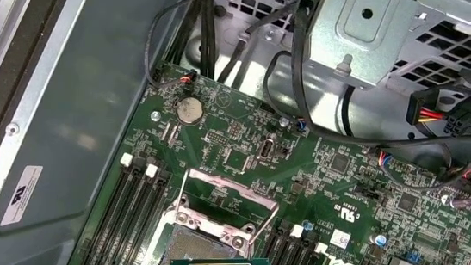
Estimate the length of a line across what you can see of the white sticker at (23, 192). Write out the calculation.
Physical size ≈ 3.0 cm
Opposite edges: (10, 223), (34, 166)
Apparent size = √((34 - 10)² + (223 - 166)²) = 62 px
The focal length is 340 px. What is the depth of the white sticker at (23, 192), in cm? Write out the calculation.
Distance = focal length × physical size / apparent size = 340 × 3.0 / 62 = 16.5 cm
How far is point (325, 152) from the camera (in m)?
0.263
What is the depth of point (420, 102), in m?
0.220
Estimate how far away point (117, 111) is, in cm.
24.0
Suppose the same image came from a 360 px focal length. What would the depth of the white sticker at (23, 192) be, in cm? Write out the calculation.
Distance = focal length × physical size / apparent size = 360 × 3.0 / 62 = 17.4 cm
